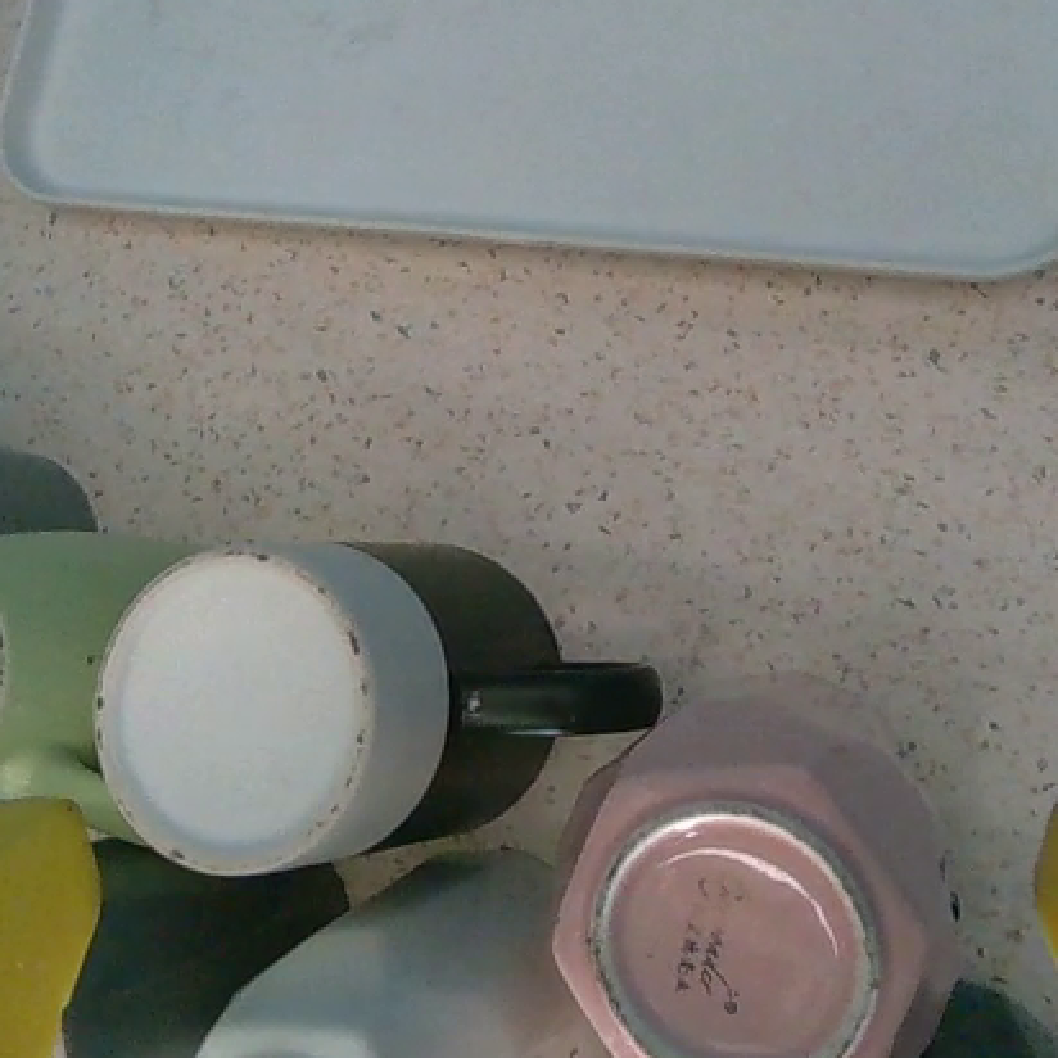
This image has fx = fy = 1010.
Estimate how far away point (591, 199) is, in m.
0.312
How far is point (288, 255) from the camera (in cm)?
34.4
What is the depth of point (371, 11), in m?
0.347
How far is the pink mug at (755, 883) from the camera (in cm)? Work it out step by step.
Real size ≈ 6.8 cm
Edges: (561, 883), (943, 883)
Size in the image = 943 - 561 = 382 px
Depth = focal length · real size / size in the image = 1010 · 6.8 / 382 = 18.0 cm
